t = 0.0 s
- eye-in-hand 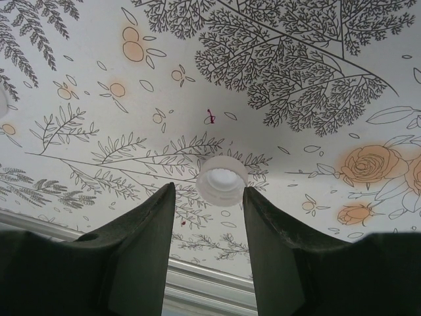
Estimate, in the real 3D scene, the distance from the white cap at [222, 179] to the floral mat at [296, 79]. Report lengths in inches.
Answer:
2.7 inches
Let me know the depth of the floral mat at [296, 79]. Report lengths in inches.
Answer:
4.9 inches
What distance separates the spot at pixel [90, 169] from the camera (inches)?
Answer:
7.1 inches
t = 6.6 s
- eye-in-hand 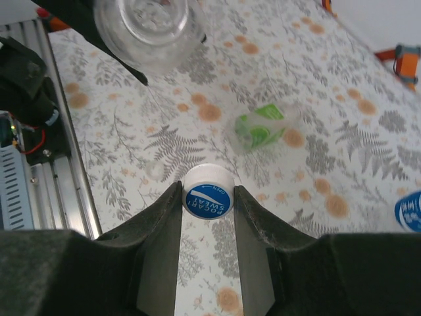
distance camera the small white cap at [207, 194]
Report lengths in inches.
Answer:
5.5 inches
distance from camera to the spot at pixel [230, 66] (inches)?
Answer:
23.3 inches
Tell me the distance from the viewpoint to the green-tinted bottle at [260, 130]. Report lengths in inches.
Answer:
17.4 inches
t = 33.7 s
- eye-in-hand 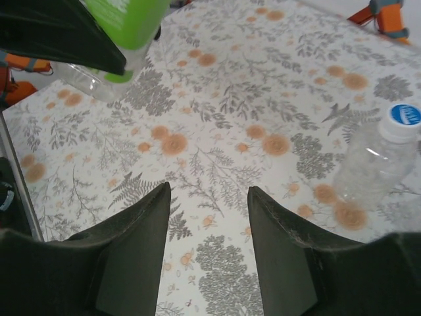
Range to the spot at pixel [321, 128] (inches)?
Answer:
16.5 inches
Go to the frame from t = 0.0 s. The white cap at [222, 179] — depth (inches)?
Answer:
6.1 inches
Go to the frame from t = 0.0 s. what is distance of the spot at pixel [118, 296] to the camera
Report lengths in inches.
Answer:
2.6 inches
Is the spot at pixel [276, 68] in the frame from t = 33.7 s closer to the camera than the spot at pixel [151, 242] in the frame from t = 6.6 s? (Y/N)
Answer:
N
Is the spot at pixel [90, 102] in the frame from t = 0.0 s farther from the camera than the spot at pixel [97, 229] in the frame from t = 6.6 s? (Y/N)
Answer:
N
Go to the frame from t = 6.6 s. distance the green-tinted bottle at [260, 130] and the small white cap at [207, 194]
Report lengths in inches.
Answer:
12.7 inches
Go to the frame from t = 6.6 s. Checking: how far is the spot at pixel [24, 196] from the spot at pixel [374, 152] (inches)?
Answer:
25.0 inches
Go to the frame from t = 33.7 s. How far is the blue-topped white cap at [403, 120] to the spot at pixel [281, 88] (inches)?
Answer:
10.9 inches
